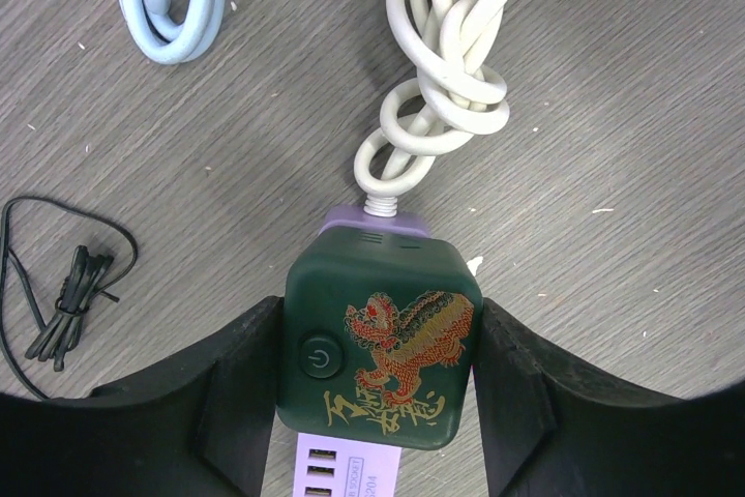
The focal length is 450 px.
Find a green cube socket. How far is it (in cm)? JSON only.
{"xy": [383, 297], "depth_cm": 12.3}
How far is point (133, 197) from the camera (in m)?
0.204
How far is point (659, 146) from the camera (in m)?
0.201
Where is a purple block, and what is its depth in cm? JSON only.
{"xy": [350, 216], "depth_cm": 18.4}
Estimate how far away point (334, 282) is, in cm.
12.3
